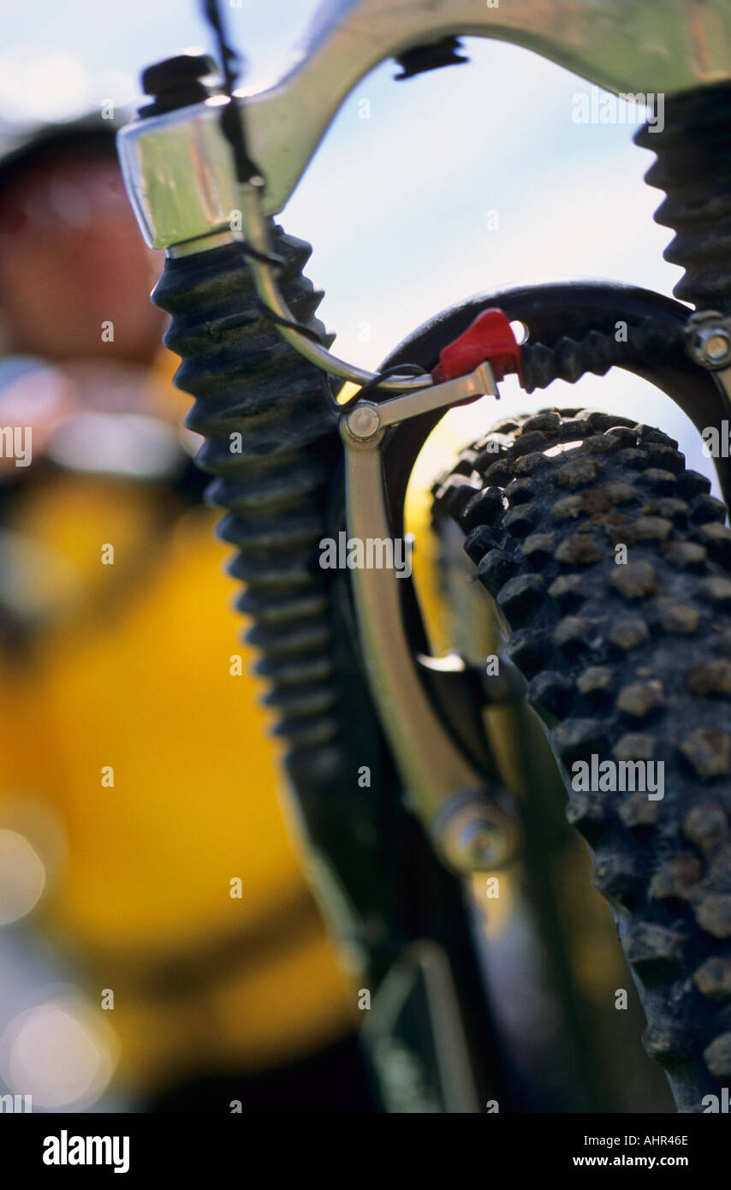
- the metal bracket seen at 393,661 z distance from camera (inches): 15.9
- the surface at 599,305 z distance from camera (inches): 15.4
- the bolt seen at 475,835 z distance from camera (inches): 15.8
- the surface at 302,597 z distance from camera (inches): 17.5
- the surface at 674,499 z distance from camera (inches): 14.7
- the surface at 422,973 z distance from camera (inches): 20.3
